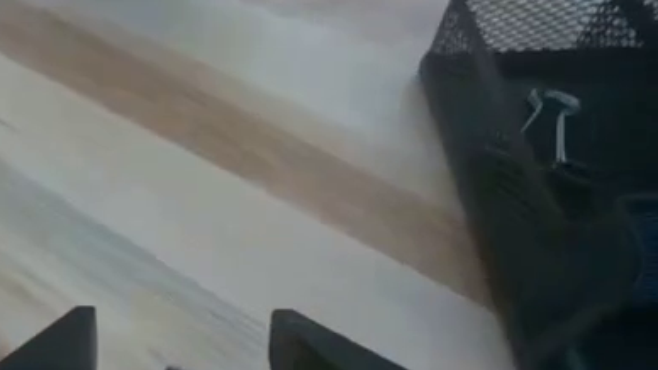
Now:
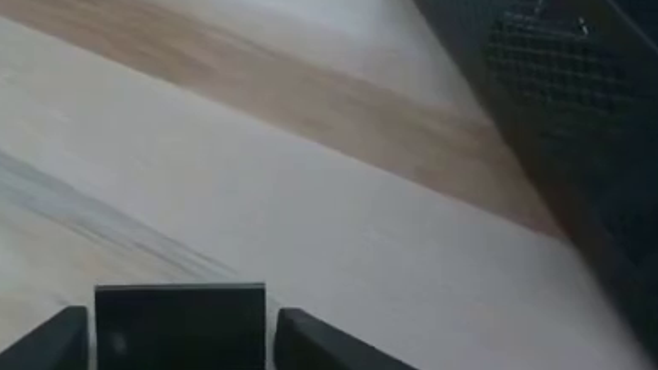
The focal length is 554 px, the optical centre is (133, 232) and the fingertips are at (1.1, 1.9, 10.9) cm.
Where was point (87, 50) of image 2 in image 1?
[167, 139]
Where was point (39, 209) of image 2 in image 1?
[136, 277]
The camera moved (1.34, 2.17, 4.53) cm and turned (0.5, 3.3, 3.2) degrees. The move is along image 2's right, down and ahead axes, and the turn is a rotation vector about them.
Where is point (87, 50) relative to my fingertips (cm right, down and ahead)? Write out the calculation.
Same point in image 1: (167, 139)
Lens distortion: small
Without the rotation = (167, 139) rotated by (-0.5, -3.3, -3.2) degrees = (130, 143)
Parallax in y = 143 − 50 = 93 px
Pixels from centre = 143 − 232 = -89 px
Depth = (focal length × move down − pixels from centre × move ahead) ÷ parallax = (554 × 2.17 − (-89) × 4.53) ÷ 93 = (1202.18 − (-403.17)) ÷ 93 = 1605.35 ÷ 93 = 17.3 cm
Right of the camera = (x − centre x) × depth ÷ focal length = (87 − 133) × 17.3 ÷ 554 = -1.4 cm
Down from the camera = (y − centre y) × depth ÷ focal length = (50 − 232) × 17.3 ÷ 554 = -5.7 cm
From the fingertips = (right, down, depth) − fingertips = (-1.4, -5.7, 17.3) − (1.1, 1.9, 10.9) = (-2.5, -7.6, 6.4) cm
If I closed now, would that point be between the fingertips? no
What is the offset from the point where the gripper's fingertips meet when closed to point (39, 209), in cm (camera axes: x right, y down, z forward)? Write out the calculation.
Same point in image 1: (136, 277)
Lens distortion: small
Without the rotation = (136, 277) rotated by (-0.5, -3.3, -3.2) degrees = (107, 283)
Parallax in y = 283 − 209 = 74 px
Pixels from centre = 283 − 232 = 51 px
Depth = (focal length × move down − pixels from centre × move ahead) ÷ parallax = (554 × 2.17 − 51 × 4.53) ÷ 74 = (1202.18 − 231.03) ÷ 74 = 971.15 ÷ 74 = 13.1 cm
Right of the camera = (x − centre x) × depth ÷ focal length = (39 − 133) × 13.1 ÷ 554 = -2.2 cm
Down from the camera = (y − centre y) × depth ÷ focal length = (209 − 232) × 13.1 ÷ 554 = -0.5 cm
From the fingertips = (right, down, depth) − fingertips = (-2.2, -0.5, 13.1) − (1.1, 1.9, 10.9) = (-3.3, -2.4, 2.2) cm
If I closed now, would that point be between the fingertips? no
